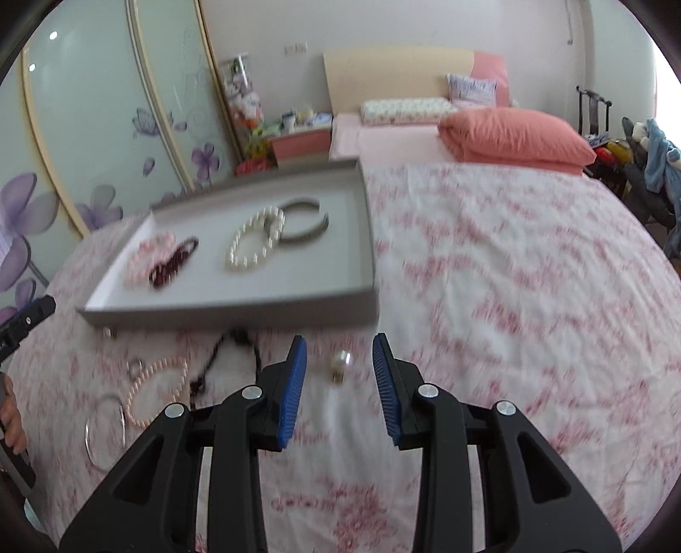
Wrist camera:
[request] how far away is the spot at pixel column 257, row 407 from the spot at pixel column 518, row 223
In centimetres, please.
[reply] Around 26.7 centimetres, point to point.
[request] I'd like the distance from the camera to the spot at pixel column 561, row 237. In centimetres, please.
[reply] I'd say 19.4 centimetres.
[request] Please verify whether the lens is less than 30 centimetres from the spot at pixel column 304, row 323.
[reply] Yes.
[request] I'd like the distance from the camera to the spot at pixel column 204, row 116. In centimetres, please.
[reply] The camera is 149.6 centimetres from the spot at pixel column 204, row 116.
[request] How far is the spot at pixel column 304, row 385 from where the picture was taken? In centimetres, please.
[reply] Close to 14.4 centimetres.
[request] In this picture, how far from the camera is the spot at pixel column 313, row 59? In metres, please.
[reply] 1.506 metres, roughly.
